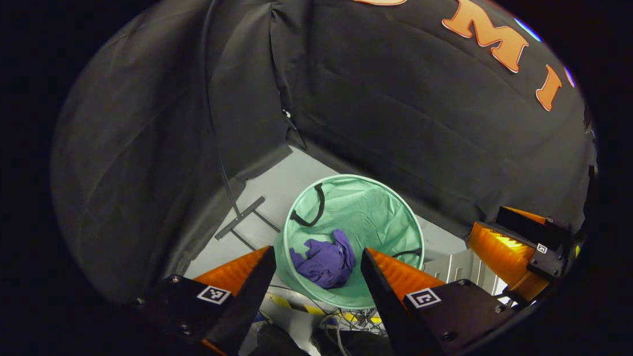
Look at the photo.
(1) Please tell me whether pixel (388, 76) or pixel (451, 238) is farther from the camera. Answer in a sentence.
Solution: Comparing how far pixel (388, 76) and pixel (451, 238) are from the camera, the farther is pixel (451, 238).
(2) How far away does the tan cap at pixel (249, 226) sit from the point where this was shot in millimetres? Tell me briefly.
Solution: I can't spot any tan cap.
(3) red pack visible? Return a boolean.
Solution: False
(4) The pale grey floor at pixel (277, 186) and pixel (423, 279): which is further from the camera? Answer in a sentence.
Solution: Between the pale grey floor at pixel (277, 186) and pixel (423, 279), the more distant from the lens is the pale grey floor at pixel (277, 186).
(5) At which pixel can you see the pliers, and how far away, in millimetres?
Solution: No pliers in view, so I can't say.
